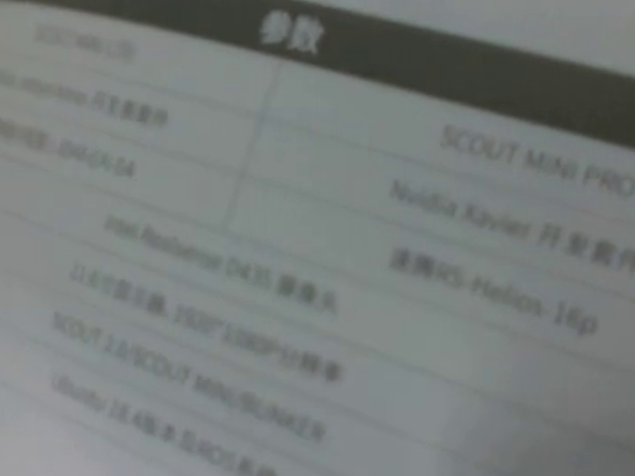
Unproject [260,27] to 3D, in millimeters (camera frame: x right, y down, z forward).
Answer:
(-8, -29, 152)

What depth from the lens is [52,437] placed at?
0.160 m

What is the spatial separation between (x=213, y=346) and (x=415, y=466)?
0.107 ft

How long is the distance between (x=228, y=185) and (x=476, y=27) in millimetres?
39

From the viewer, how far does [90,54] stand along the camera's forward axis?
0.164 metres

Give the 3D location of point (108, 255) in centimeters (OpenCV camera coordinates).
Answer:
(-3.1, 0.2, 15.9)

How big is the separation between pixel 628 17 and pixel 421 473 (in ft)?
0.201

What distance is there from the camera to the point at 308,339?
14.4cm

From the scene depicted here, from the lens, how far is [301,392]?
0.471ft

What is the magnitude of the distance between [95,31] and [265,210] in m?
0.041

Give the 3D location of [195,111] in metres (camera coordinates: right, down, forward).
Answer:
(-0.017, -0.018, 0.155)

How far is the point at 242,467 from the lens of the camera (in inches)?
5.75

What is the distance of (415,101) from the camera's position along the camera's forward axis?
14.3 centimetres

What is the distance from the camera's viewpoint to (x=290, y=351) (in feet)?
0.474

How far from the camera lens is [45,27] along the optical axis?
0.169 m

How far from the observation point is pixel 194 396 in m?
0.150
